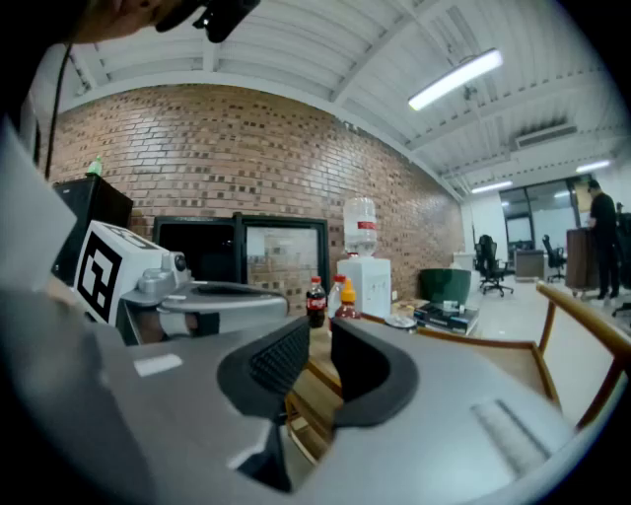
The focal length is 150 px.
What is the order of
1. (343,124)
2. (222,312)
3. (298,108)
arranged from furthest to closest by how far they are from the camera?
1. (343,124)
2. (298,108)
3. (222,312)

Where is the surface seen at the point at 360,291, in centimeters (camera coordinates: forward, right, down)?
(89.3, 27.0, 27.9)

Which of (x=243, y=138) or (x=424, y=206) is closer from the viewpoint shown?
(x=243, y=138)

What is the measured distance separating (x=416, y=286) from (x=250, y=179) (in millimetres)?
2281

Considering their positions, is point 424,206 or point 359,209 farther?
point 424,206

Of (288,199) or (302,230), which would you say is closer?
(302,230)

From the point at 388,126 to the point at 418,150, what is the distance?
76.9 cm

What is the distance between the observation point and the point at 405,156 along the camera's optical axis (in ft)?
6.549

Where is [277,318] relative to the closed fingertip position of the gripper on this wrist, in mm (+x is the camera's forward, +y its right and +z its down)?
(7, -26, 6)

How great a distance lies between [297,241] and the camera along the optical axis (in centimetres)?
62.1

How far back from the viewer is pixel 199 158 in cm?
77.9

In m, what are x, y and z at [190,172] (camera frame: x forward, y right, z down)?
(0.755, -0.851, -0.504)

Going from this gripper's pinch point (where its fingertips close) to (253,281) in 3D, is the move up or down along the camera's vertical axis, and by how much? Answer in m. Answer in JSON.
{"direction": "down", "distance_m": 0.081}

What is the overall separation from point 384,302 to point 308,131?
1591 mm

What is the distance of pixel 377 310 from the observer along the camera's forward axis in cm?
93.2

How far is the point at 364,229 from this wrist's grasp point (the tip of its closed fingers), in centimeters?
98.4

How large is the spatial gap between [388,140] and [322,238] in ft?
7.138

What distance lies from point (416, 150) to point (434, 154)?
59.8 cm

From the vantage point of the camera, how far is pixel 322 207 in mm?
1201

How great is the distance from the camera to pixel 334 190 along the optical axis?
1.270 metres

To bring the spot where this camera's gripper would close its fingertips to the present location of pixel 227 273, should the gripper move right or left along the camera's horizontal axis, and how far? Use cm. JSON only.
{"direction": "left", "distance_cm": 52.8}

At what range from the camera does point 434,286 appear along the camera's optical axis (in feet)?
5.236

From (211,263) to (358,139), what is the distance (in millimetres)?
1893

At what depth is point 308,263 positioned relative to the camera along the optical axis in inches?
24.94

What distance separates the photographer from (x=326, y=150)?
1265 mm

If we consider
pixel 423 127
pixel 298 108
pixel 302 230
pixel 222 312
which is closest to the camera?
pixel 222 312

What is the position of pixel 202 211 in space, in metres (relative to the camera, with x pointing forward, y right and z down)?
(0.797, -0.732, -0.226)
